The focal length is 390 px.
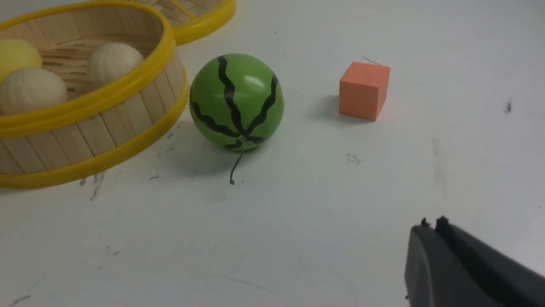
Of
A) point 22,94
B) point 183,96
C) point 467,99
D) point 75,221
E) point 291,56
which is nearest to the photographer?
point 75,221

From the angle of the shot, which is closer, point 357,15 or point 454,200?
point 454,200

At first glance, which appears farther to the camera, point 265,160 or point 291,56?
point 291,56

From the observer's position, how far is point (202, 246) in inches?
10.58

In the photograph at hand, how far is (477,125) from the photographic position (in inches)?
12.82

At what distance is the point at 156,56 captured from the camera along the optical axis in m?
0.33

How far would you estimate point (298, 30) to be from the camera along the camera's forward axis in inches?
18.97

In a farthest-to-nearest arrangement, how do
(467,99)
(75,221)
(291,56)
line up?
1. (291,56)
2. (467,99)
3. (75,221)

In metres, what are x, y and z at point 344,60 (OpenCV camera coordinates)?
(0.070, -0.109, 0.421)

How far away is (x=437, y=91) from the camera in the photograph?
1.198ft

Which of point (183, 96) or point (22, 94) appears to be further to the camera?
point (183, 96)

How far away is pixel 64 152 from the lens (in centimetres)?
31.0

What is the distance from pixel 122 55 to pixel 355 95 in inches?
8.24

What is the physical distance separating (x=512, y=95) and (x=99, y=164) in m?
0.37

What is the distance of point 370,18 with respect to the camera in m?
0.48

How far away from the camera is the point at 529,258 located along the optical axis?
0.24 meters

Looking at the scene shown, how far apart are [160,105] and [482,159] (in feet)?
0.89

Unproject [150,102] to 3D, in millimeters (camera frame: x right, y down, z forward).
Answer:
(-113, -50, 334)

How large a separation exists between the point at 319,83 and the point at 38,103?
10.09 inches

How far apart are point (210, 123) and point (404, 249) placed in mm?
164

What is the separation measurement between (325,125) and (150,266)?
186 mm

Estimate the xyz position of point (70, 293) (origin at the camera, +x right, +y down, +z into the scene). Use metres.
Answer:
(-0.137, 0.087, 0.253)

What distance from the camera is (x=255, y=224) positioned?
27.8 cm
